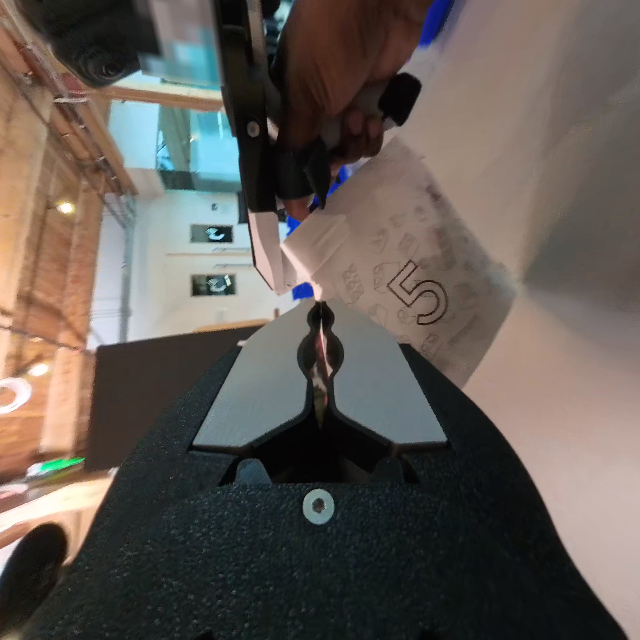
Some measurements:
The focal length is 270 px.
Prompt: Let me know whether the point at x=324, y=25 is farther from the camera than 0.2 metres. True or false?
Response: False

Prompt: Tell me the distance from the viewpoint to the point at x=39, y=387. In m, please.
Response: 3.305 metres

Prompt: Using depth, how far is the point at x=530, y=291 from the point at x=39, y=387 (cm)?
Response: 483.6 centimetres

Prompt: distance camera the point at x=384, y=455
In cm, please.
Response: 6.4 centimetres

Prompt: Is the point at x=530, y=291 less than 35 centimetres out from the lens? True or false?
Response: True

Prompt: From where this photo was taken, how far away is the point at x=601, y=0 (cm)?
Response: 15.3 centimetres

